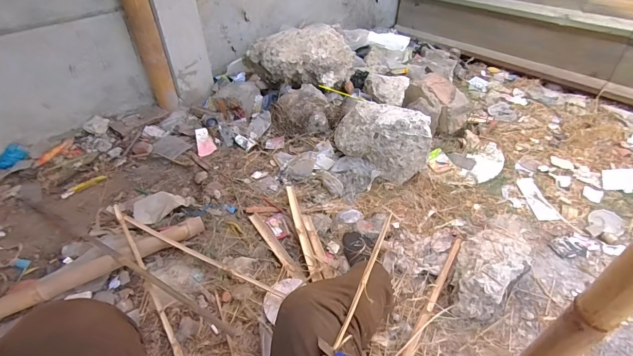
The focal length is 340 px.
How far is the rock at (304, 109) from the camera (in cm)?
141.7
